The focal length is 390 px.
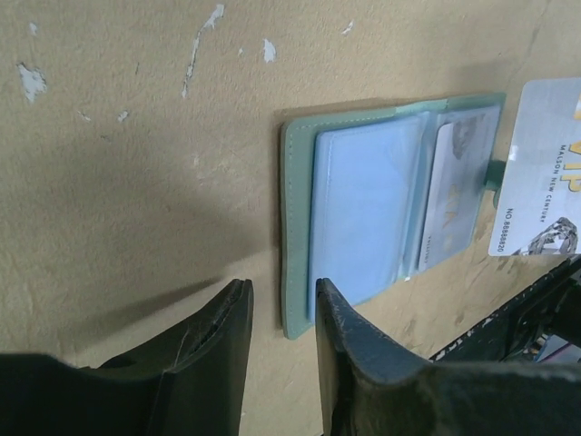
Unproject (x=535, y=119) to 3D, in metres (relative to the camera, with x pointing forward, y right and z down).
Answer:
(0.156, 0.101, -0.040)

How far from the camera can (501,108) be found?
0.745ft

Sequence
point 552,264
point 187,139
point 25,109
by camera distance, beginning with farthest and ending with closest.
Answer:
point 552,264
point 187,139
point 25,109

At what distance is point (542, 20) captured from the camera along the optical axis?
227 millimetres

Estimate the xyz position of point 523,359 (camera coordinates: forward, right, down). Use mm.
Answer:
(423, 261, 158)

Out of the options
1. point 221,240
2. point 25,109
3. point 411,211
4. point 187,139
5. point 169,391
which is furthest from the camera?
point 411,211

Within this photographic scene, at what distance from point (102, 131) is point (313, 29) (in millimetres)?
81

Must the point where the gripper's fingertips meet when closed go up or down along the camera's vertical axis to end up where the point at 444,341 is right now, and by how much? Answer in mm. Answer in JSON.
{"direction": "down", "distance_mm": 75}

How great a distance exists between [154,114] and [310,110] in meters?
0.061

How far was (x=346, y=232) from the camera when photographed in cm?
18.2

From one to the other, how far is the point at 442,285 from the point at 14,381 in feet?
0.910

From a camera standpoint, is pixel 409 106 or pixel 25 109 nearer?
pixel 25 109

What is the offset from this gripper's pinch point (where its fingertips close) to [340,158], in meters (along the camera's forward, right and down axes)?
(0.012, 0.023, -0.051)

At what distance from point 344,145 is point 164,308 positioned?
0.094 meters

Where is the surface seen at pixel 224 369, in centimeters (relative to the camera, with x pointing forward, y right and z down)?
(8.9, -1.5, 3.5)

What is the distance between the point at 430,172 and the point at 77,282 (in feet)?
0.546

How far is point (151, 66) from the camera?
0.376 feet

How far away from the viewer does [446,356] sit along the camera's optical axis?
319mm

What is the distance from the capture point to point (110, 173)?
0.389ft

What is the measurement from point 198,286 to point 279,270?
0.038 meters

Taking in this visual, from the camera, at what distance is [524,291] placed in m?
0.383

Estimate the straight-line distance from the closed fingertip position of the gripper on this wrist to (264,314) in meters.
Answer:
0.037

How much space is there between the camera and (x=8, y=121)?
3.95 inches

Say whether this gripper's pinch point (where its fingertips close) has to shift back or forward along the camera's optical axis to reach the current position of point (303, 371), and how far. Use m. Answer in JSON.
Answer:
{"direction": "forward", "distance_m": 0.065}

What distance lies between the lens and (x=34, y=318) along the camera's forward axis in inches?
4.77

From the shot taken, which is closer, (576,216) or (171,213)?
(171,213)
